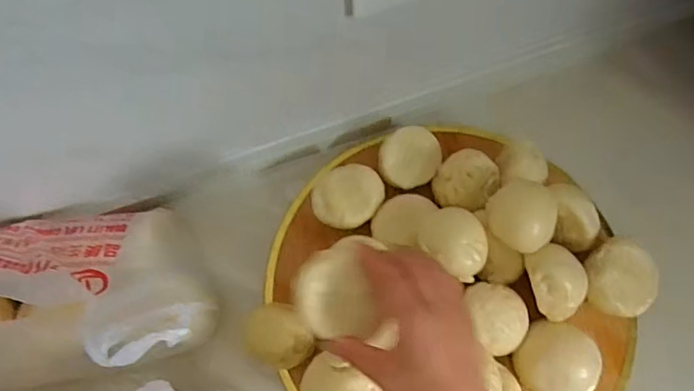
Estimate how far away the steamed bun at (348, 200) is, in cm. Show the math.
Edges: (310, 196), (385, 196)
Real size: about 8.7 cm
Size in pixels = 385 - 310 = 75 px
Focal length: about 510 px
Depth = focal length * real size / size in pixels = 510 * 8.7 / 75 = 59.2 cm
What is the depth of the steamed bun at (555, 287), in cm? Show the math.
Edges: (547, 244), (570, 317)
Real size: about 8.0 cm
Size in pixels = sqrt((570 - 547)^2 + (317 - 244)^2) = 77 px
Depth = focal length * real size / size in pixels = 510 * 8.0 / 77 = 53.0 cm
